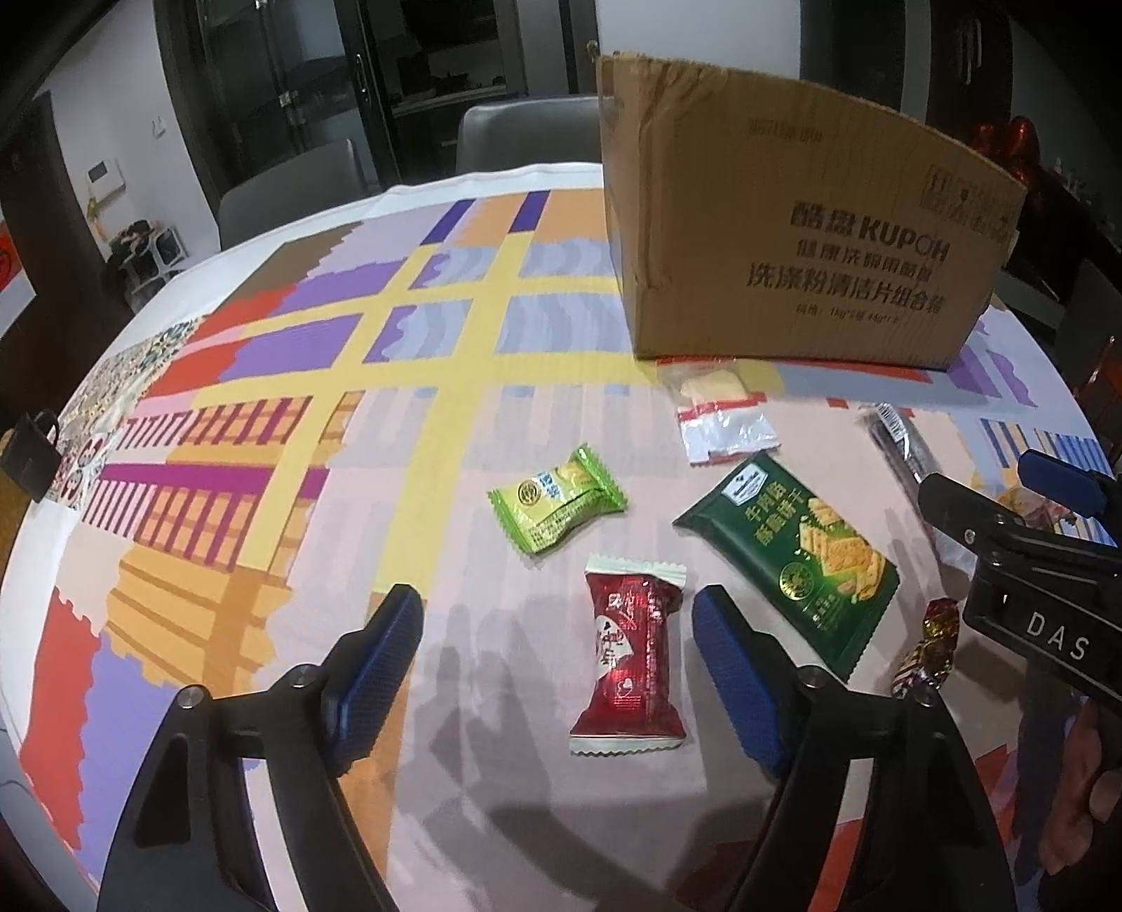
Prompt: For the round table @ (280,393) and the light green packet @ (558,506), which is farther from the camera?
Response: The round table is the more distant one.

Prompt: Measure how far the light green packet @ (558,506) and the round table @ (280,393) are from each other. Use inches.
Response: Close to 8.3 in.

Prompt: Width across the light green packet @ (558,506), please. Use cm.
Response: The light green packet @ (558,506): about 2.5 cm.

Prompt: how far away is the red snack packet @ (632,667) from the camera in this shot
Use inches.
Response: Depth: 4.6 in.

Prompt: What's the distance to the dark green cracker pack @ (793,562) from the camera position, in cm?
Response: Estimated at 13.6 cm.

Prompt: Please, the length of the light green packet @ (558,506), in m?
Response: Around 0.047 m long.

